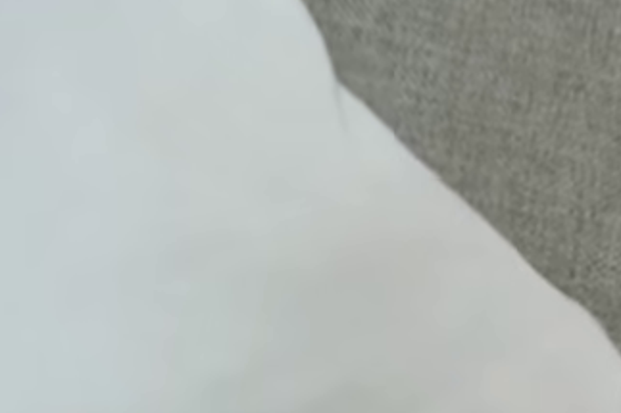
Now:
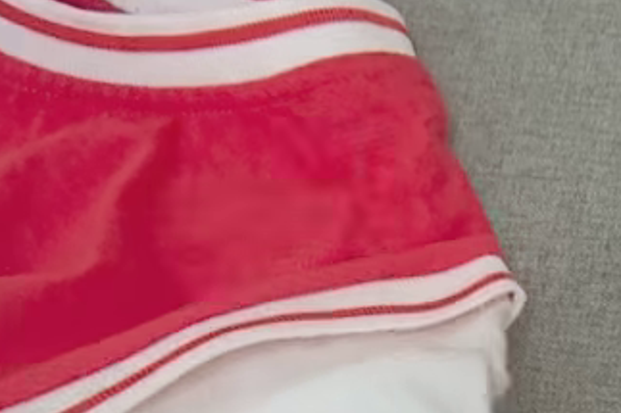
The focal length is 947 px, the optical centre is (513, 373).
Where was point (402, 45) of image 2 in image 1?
out of view
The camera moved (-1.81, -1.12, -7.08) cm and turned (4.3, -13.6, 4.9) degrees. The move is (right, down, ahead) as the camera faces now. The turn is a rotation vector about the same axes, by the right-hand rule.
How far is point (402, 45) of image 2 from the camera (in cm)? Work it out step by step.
Match in image 1: out of view, so can't triangulate
Estimated depth ~ 20.2 cm
